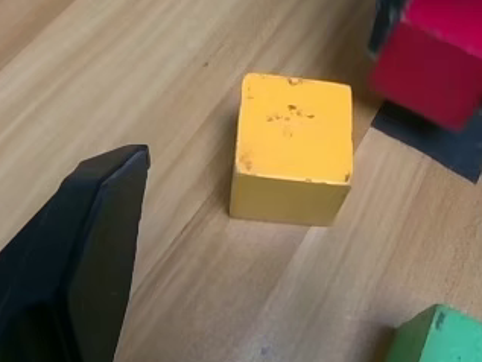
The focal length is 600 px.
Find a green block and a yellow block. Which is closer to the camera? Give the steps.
Green block: at (449, 349), depth ≈ 16.8 cm
Yellow block: at (294, 155), depth ≈ 19.4 cm
Compare the depths: 16.8 < 19.4
Closer to the camera: green block
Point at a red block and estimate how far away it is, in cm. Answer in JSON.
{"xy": [446, 55], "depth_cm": 20.4}
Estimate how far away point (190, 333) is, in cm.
19.9
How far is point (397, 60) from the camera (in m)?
0.216
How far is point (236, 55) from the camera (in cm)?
25.7
